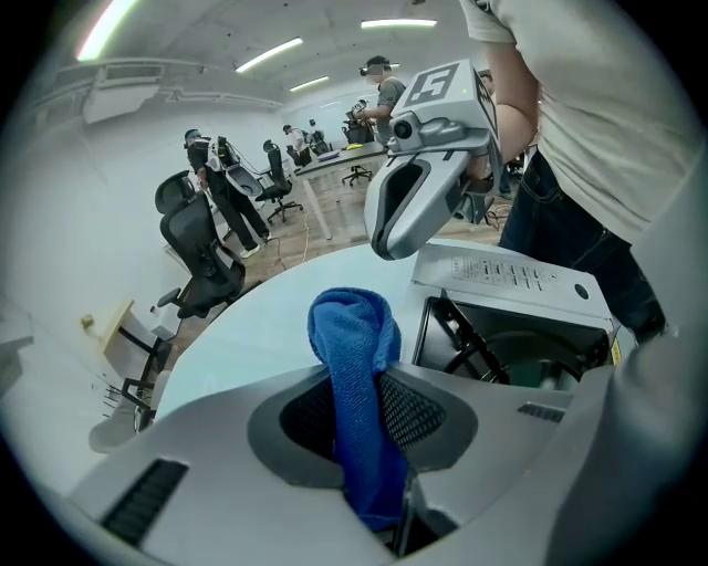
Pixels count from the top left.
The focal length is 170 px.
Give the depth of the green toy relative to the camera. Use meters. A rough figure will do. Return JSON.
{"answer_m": null}

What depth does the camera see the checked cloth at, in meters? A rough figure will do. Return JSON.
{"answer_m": null}

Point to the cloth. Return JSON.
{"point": [356, 375]}

